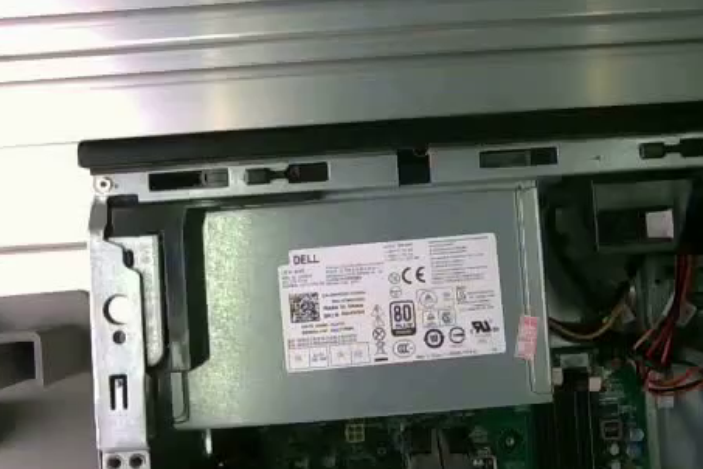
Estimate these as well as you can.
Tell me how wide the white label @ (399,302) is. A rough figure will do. 0.04 m
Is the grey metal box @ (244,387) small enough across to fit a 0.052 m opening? no
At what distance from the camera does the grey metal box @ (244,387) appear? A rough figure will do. 0.21 m
